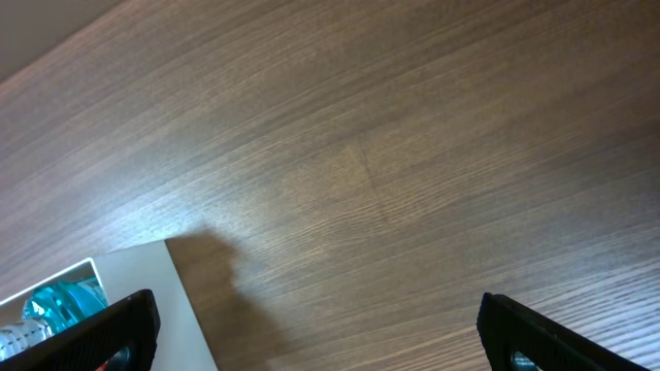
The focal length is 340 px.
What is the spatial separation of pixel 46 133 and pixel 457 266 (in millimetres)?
530

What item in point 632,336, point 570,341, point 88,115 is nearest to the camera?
point 570,341

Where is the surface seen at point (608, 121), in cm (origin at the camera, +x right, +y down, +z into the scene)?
(26.5, -5.9, 31.1)

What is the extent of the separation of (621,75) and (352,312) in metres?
0.347

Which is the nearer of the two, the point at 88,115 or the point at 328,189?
the point at 328,189

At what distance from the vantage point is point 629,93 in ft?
1.010

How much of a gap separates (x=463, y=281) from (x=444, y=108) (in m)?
0.176

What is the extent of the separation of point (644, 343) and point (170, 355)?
0.446 m

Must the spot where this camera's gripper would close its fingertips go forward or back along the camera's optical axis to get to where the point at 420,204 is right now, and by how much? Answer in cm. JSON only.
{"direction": "forward", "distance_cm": 24.8}

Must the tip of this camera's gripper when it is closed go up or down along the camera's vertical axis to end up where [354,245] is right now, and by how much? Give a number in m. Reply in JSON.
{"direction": "down", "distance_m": 0.031}

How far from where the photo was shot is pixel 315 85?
0.366 m

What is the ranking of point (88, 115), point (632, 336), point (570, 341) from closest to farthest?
point (570, 341) < point (632, 336) < point (88, 115)

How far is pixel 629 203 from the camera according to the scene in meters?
0.307

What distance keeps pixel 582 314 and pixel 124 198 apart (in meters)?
0.513

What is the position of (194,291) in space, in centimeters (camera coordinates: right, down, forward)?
(-15.6, 12.5, 39.1)

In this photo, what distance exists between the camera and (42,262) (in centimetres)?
43.4

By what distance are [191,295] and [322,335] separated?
16.1cm

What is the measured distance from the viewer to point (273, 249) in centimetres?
37.3

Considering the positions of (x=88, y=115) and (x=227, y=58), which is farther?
(x=88, y=115)

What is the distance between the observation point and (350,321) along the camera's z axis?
0.356 metres

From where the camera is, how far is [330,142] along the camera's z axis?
1.187 ft

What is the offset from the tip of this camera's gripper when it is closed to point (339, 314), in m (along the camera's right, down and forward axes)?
(0.014, 0.105, 0.263)

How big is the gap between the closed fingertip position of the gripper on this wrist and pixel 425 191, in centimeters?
26.9

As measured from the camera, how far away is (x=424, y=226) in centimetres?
34.2

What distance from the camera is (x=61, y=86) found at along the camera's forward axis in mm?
431

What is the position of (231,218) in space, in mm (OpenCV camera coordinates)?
(-109, 40, 383)

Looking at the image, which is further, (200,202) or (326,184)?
(200,202)
